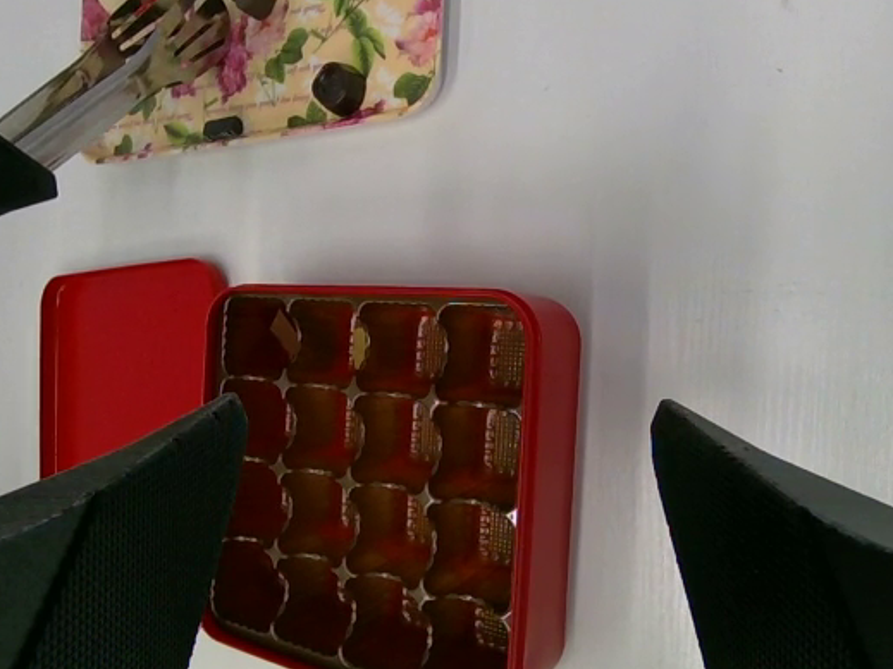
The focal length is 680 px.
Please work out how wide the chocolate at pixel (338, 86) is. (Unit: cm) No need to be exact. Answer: The chocolate at pixel (338, 86) is roughly 3 centimetres across.
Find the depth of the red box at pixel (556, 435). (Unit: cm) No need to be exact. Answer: The distance from the camera to the red box at pixel (556, 435) is 29 centimetres.
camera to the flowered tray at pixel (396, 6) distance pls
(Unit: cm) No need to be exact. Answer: The flowered tray at pixel (396, 6) lies at roughly 36 centimetres from the camera.
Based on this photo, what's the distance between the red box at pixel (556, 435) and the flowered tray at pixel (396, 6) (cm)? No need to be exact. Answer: The real-world distance between the red box at pixel (556, 435) and the flowered tray at pixel (396, 6) is approximately 25 centimetres.
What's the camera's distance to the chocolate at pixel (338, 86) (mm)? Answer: The distance between the lens and the chocolate at pixel (338, 86) is 366 millimetres.
